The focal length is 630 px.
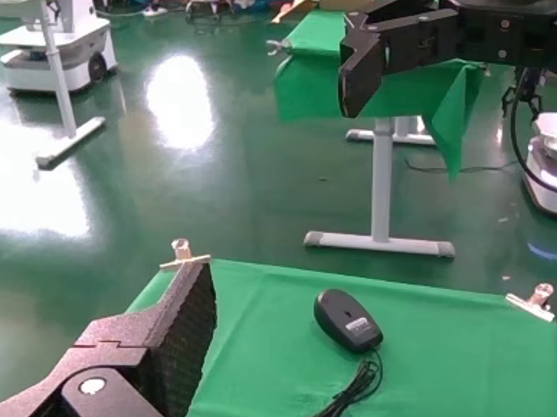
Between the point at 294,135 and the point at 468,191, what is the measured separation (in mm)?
1067

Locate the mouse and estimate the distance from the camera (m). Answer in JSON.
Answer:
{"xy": [347, 321], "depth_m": 0.812}

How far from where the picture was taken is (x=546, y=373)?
75.4 cm

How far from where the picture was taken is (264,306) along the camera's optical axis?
89.2 cm

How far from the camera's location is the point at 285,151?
10.516 feet

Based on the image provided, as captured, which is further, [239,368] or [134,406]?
[239,368]

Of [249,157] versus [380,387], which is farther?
[249,157]

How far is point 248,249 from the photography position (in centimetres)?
241.8

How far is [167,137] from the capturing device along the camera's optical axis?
3.381 metres

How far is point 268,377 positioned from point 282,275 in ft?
0.696

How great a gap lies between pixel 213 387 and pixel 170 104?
319.0 centimetres

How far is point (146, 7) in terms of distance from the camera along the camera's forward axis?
602.5 cm

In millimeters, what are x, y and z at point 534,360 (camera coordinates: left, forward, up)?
(-337, 776, -200)

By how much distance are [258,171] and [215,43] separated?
87.50 inches

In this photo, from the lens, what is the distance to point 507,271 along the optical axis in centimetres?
214.4

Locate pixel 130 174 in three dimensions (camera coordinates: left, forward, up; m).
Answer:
(0.659, 3.009, 0.148)

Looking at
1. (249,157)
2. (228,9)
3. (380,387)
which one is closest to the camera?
(380,387)

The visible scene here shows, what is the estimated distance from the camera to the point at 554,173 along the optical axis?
95.17 inches
